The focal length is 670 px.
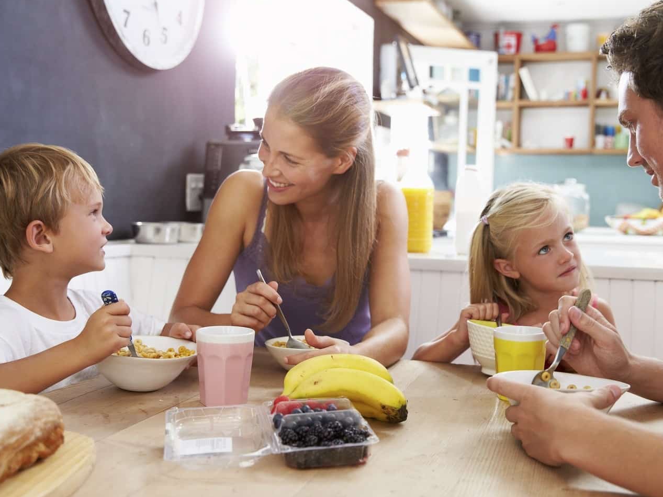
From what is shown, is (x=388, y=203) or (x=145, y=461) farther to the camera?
(x=388, y=203)

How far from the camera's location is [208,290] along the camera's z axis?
5.75ft

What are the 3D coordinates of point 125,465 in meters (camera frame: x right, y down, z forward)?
(-0.25, 0.26, 0.83)

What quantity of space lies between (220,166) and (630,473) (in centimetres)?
240

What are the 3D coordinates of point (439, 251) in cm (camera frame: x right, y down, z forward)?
(42, 1, 262)

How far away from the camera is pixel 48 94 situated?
2.20 meters

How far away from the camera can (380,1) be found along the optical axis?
4989 mm

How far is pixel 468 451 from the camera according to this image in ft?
2.95

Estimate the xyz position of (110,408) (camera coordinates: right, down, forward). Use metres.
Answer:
(-0.35, 0.25, 1.08)

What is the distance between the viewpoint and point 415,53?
18.6 ft

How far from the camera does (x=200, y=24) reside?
298 centimetres

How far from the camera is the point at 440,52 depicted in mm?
5809

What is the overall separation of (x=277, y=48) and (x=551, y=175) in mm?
4083

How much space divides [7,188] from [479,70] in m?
5.34

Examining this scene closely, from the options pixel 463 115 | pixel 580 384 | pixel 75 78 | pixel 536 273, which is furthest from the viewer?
pixel 463 115

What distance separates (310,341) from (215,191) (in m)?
1.79

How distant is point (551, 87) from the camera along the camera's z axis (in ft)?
22.9

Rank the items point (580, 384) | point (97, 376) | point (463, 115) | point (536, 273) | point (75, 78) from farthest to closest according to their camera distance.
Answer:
point (463, 115), point (75, 78), point (536, 273), point (97, 376), point (580, 384)

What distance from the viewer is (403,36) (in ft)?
19.0

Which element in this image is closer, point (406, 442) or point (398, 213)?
point (406, 442)

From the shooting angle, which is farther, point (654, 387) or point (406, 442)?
point (654, 387)

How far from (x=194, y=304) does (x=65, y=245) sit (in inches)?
16.2

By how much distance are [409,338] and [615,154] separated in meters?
5.20
